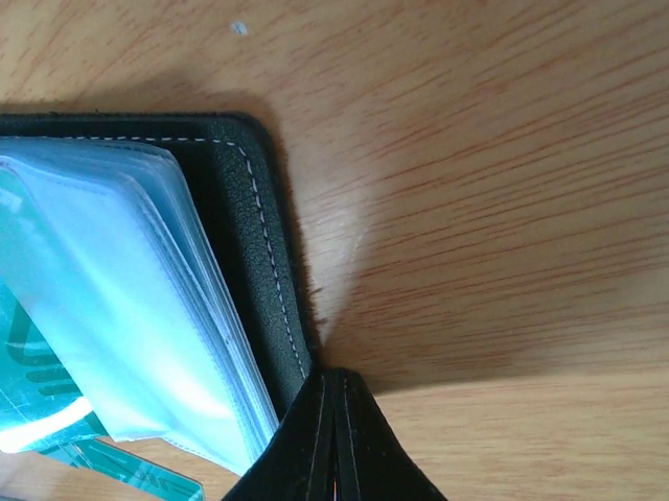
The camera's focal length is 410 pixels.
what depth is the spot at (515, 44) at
The spot at (515, 44) lies at roughly 4.4cm from the camera.
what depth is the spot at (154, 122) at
The spot at (154, 122) lies at roughly 6.3cm from the camera.
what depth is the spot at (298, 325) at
The spot at (298, 325) lies at roughly 8.1cm from the camera.
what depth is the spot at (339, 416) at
The spot at (339, 416) lies at roughly 7.5cm from the camera.
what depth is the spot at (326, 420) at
The spot at (326, 420) lies at roughly 7.2cm from the camera.
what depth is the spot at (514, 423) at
The spot at (514, 423) lies at roughly 8.7cm from the camera.
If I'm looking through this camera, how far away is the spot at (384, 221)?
From where the picture was taken, the spot at (384, 221) is about 6.4cm away.
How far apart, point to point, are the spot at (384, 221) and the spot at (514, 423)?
The straight-line distance between the spot at (384, 221) and the spot at (514, 423) is 5.6cm.
